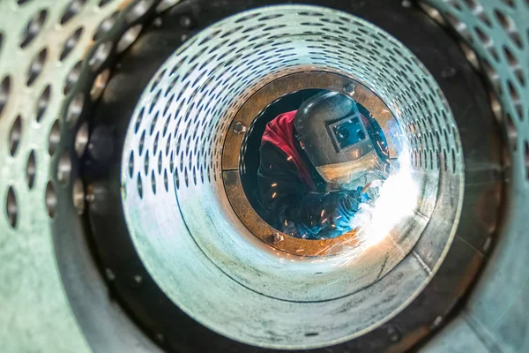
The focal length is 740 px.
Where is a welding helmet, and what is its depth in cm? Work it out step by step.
Position in the image: (338, 138)
Opposite edges: (309, 99), (364, 175)
Size in the image = sqrt((364 - 309)^2 + (175 - 99)^2) = 94 px
True size: about 31.0 cm
Depth = focal length * true size / size in the image = 740 * 31.0 / 94 = 244.0 cm
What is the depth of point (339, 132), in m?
2.420
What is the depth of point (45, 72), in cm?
133.6
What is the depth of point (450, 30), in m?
1.440
